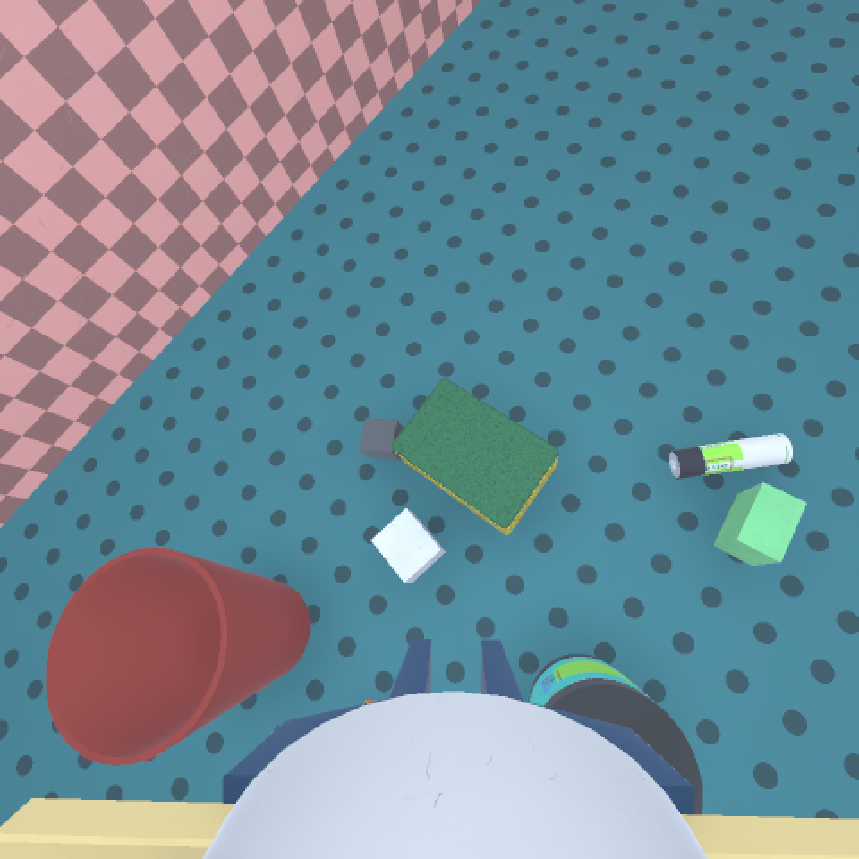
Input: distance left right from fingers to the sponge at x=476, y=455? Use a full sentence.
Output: Centering the tool tip on the sponge at x=476, y=455 calls for a sideways translation of 0.012 m right.
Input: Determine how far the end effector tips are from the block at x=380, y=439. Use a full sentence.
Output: The gap from the gripper tips to the block at x=380, y=439 is around 0.231 m.
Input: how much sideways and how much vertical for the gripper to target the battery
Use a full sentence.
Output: Lining up the fingers on the battery means moving them 0.165 m right and 0.031 m up.
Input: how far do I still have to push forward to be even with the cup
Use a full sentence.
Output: Along where the gripper points, the separation between its tips and the cup is 0.162 m.
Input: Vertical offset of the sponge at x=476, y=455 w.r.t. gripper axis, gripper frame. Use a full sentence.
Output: Measured in the wrist cam image, the sponge at x=476, y=455's vertical distance from the end effector's aim line is 0.031 m up.
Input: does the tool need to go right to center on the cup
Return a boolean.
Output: False
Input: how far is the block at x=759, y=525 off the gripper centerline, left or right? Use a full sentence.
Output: The lateral offset of the block at x=759, y=525 from the gripper fingertips is 0.164 m right.
